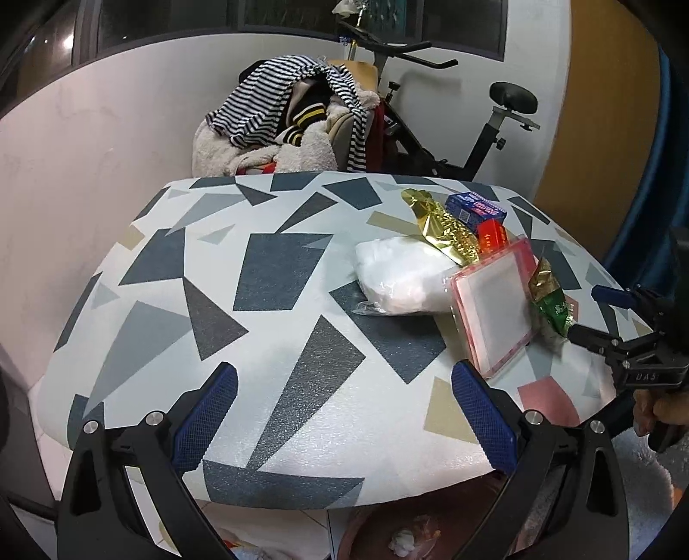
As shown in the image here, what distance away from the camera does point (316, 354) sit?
0.760 ft

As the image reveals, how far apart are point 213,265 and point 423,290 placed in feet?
0.836

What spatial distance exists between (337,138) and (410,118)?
0.855m

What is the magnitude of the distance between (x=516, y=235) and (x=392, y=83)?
95.2 centimetres

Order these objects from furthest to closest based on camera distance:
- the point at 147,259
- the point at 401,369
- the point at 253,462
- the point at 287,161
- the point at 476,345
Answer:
the point at 287,161, the point at 147,259, the point at 401,369, the point at 476,345, the point at 253,462

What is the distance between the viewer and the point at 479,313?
0.208 m

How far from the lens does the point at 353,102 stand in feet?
2.218

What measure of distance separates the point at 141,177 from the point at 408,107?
4.387 ft

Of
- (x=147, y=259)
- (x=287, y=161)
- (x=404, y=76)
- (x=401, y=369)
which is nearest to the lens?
(x=401, y=369)

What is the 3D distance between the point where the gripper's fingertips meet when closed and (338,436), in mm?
92

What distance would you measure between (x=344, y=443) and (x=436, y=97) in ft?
4.876

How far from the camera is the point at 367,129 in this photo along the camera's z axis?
0.775 meters

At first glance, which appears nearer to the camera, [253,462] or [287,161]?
[253,462]

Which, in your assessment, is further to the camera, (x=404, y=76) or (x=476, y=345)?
(x=404, y=76)

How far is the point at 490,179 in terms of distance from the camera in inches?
44.24

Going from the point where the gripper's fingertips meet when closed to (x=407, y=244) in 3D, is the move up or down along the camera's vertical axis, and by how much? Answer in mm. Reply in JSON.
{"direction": "up", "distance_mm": 77}

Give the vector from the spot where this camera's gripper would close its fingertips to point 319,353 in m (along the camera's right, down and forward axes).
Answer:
(-0.021, 0.025, 0.102)

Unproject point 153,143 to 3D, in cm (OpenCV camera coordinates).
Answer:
(-71.4, -54.1, 69.9)

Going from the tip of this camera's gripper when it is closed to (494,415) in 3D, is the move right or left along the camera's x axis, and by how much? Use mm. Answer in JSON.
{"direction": "right", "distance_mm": 52}

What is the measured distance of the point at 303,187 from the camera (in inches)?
19.55

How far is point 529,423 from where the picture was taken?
6.0 centimetres

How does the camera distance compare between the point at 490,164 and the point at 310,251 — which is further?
the point at 490,164

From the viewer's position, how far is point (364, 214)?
423 mm

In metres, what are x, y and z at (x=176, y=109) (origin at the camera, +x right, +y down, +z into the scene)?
(-0.636, -0.679, 0.693)

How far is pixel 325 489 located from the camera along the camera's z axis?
0.490 feet

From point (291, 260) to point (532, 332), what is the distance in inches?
11.94

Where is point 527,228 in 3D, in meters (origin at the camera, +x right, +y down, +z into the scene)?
(0.385, -0.120, 0.445)
